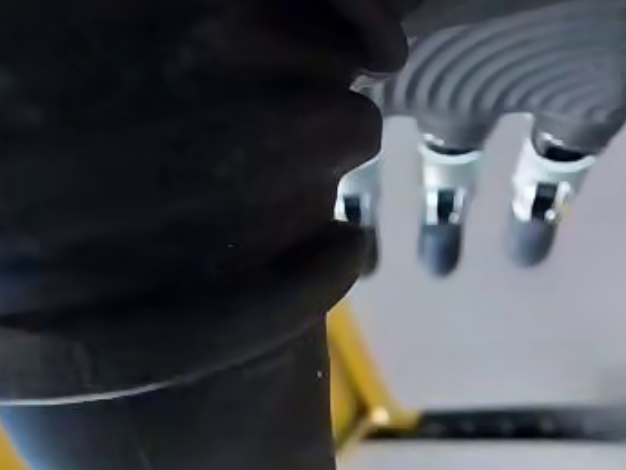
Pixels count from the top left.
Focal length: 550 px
1. Depth of pixel <501, 62> minus depth of pixel <175, 409> (millimeters)? Tell me briefly.
Just about 24 mm.
2. Pixel <436, 13> — depth (millimeters)? Tell me briefly.
Close to 86 mm.
3. How far is it from pixel <46, 389> over to pixel <175, 409> (millimeters)? Tell me briefly.
The distance is about 18 mm.
4. What's the camera depth reading for pixel <136, 347> (millimeters)? Tell me briefly.
65 mm or so.
5. camera to pixel <46, 389> distance pls
I need it in millimeters. Tell me briefly.
About 63 mm from the camera.
